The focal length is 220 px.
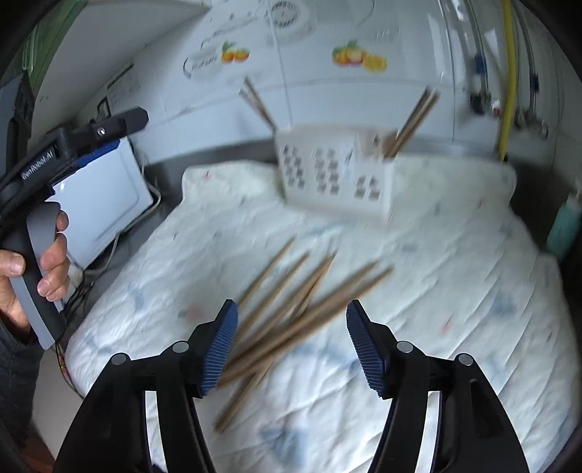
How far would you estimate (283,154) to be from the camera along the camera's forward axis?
34.4 cm

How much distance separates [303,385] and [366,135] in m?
0.337

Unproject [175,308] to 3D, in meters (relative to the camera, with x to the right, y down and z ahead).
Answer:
(-0.153, 0.081, 0.262)

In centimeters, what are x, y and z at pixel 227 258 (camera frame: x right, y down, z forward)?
(-9.3, 1.7, 32.4)

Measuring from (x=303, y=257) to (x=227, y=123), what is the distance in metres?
0.359

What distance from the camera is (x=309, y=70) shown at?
1.052 feet

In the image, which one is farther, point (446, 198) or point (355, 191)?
point (446, 198)

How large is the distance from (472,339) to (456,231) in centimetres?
19.0

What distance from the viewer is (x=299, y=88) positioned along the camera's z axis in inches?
13.82

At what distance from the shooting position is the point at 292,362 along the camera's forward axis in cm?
19.2

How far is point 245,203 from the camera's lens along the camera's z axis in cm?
45.1

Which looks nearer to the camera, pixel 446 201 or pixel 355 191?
pixel 355 191

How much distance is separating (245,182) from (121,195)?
34.3 centimetres

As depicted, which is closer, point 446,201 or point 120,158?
point 446,201

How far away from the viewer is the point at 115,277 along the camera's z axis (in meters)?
0.362

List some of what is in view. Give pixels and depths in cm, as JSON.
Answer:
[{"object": "holder", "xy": [335, 177], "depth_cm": 31.4}]

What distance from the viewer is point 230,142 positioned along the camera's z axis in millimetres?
468

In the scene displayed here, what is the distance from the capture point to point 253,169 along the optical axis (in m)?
0.455
